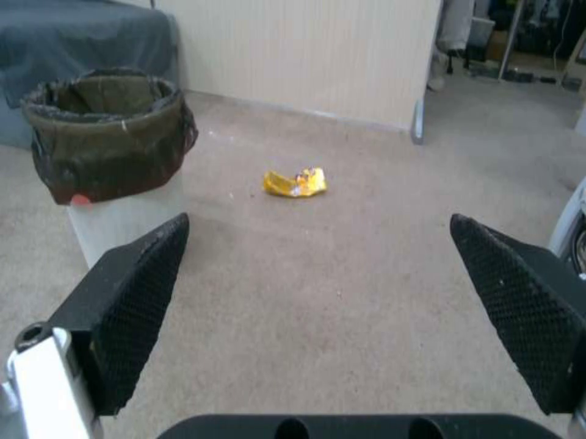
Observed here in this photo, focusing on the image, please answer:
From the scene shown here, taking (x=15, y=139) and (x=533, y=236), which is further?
(x=15, y=139)

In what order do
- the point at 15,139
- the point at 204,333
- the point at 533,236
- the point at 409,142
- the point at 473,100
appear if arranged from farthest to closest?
1. the point at 473,100
2. the point at 409,142
3. the point at 15,139
4. the point at 533,236
5. the point at 204,333

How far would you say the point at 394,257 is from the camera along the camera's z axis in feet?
2.342

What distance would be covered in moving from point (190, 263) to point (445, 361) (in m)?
0.511

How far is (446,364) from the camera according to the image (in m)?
0.503

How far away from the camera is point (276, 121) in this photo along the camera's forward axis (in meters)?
1.386

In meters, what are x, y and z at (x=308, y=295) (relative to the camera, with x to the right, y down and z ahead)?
(0.027, 0.114, 0.597)

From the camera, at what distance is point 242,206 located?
2.717 ft

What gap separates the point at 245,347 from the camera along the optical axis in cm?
49.5

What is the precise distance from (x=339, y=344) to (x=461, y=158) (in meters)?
1.024

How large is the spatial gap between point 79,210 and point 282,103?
120.9 centimetres

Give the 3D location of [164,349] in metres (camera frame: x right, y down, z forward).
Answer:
(-0.211, 0.158, 0.478)

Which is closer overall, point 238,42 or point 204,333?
point 204,333

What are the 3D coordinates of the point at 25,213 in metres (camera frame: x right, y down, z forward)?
(-0.657, -0.011, 0.716)

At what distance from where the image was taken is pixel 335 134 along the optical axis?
1.329 metres

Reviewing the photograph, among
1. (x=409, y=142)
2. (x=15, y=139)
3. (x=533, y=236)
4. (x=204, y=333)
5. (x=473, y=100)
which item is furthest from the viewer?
(x=473, y=100)

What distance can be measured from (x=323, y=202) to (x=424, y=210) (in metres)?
0.305

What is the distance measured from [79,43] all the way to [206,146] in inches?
18.26

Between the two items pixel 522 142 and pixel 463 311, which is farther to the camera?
pixel 522 142

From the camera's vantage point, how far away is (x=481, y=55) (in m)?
3.286

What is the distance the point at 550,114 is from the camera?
203.6cm

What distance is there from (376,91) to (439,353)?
1117 millimetres

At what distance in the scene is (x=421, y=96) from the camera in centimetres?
138.2
